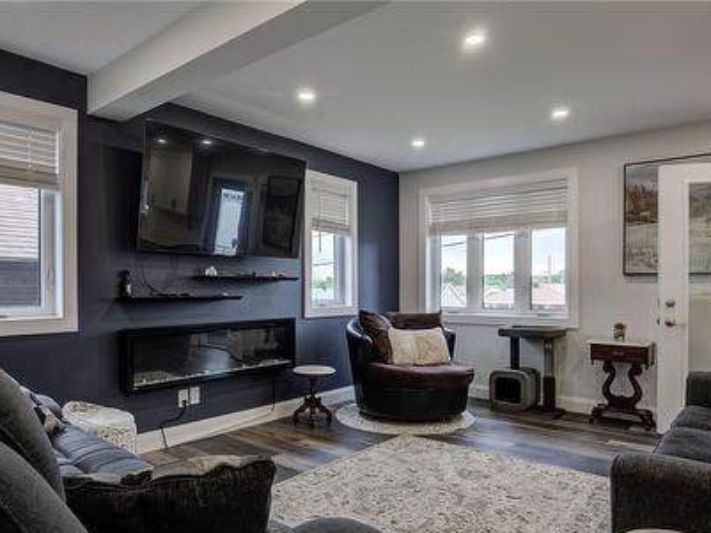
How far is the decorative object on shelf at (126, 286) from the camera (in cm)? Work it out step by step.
Endpoints: (124, 269), (125, 298)
Physical size ≈ 20.2 cm
Apparent size = √((125 - 124)² + (298 - 269)²) = 29 px
Focal length ≈ 510 px
Distance = focal length · physical size / apparent size = 510 · 20.2 / 29 = 355.2 cm
